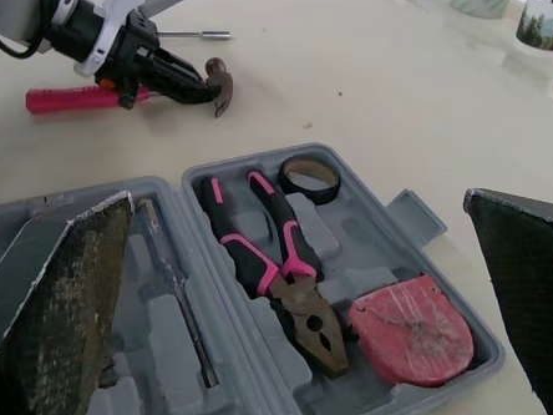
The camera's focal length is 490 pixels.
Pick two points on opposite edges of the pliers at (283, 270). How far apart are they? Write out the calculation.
True size ≈ 4.6 cm
Edges: (246, 291), (315, 253)
Apparent size = sqrt((315 - 246)^2 + (291 - 253)^2) = 79 px
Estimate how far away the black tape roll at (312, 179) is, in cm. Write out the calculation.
True size ≈ 4.1 cm
Edges: (282, 167), (337, 189)
Apparent size = sqrt((337 - 282)^2 + (189 - 167)^2) = 59 px
Distance = focal length * true size / apparent size = 490 * 4.1 / 59 = 34.1 cm
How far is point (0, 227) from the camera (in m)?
0.296
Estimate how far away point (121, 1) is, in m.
0.366
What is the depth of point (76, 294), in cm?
7.1
